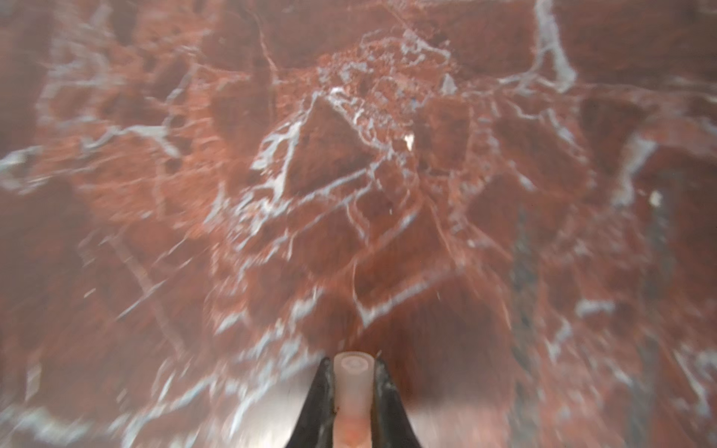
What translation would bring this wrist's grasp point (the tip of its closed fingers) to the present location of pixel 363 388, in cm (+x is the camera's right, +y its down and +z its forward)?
(0.6, 0.4, -0.4)

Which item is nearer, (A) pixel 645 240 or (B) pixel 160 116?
(A) pixel 645 240

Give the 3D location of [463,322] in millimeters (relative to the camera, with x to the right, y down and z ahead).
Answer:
(48, 38, 107)

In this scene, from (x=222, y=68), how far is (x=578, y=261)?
181mm

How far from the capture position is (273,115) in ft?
0.394

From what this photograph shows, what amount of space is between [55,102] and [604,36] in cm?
26.5

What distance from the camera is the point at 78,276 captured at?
124 mm

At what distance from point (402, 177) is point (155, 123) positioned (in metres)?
0.123

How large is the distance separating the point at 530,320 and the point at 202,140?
0.545 ft

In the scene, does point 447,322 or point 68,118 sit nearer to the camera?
point 447,322

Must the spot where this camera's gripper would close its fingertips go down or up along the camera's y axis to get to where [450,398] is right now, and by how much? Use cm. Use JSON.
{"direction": "down", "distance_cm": 1.7}

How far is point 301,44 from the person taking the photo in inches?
4.76

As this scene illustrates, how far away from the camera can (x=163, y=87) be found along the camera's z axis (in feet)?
0.412

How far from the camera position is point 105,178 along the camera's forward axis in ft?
0.412

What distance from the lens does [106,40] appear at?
130 mm

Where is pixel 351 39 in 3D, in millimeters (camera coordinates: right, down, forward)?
(1, -82, 119)

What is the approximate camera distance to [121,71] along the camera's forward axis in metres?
0.128

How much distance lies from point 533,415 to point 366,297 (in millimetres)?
81

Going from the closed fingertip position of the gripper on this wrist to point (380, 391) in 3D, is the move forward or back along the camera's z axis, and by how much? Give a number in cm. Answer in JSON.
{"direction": "back", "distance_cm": 2.0}

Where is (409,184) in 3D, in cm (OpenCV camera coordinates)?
(2.7, -1.7, 11.3)

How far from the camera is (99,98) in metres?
0.128

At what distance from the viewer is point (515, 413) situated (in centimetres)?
10.3

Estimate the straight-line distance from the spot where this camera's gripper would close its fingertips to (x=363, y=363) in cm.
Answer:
0.7

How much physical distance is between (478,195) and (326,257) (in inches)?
2.82
